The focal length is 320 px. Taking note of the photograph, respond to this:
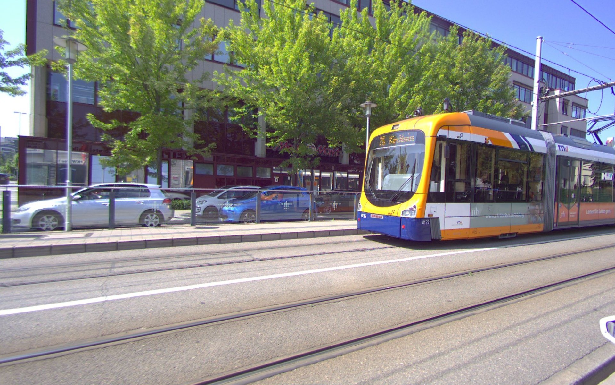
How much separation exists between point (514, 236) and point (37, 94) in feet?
72.9

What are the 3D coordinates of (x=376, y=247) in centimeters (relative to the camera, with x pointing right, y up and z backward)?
(143, -110, -680)

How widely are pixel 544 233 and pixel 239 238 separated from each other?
9.38 metres

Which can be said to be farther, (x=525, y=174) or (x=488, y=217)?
(x=525, y=174)

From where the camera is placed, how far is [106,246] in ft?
19.8

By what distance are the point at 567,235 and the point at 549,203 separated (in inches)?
45.4

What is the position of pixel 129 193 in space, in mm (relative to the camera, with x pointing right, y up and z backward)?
(-5720, 45, -10005)

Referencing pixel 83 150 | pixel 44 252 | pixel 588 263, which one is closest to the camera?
pixel 44 252

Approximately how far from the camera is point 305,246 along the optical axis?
265 inches

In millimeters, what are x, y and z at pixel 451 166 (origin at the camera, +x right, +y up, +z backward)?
(3448, 655, -7657)

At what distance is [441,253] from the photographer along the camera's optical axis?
6382mm

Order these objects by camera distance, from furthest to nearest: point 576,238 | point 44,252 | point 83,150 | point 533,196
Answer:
point 83,150, point 533,196, point 576,238, point 44,252

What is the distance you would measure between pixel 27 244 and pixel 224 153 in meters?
14.2

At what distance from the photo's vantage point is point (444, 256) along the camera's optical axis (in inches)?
243

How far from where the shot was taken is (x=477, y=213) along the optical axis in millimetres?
8125

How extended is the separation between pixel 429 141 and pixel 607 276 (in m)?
4.04

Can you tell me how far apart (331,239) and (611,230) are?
10.8 metres

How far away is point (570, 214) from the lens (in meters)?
11.0

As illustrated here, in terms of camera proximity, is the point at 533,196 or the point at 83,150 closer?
the point at 533,196

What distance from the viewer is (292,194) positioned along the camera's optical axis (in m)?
12.7

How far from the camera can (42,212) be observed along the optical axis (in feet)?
28.7

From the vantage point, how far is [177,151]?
1791 cm

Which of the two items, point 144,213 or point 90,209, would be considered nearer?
point 90,209
